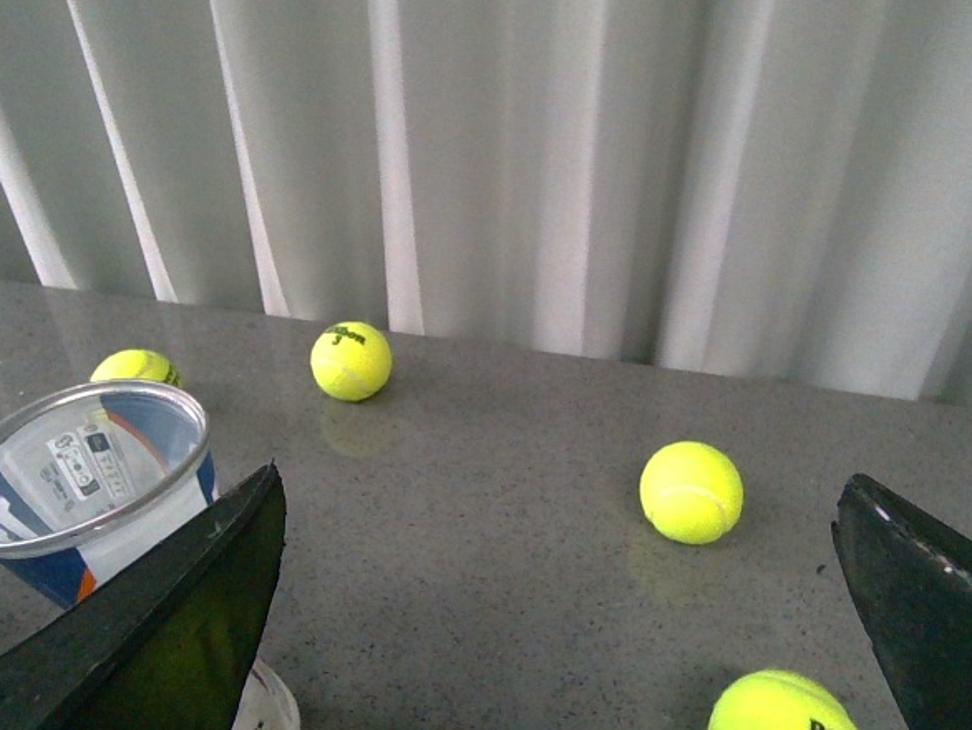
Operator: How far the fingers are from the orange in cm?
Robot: No orange in this image
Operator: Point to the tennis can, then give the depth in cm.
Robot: <88, 491>, 24.5 cm
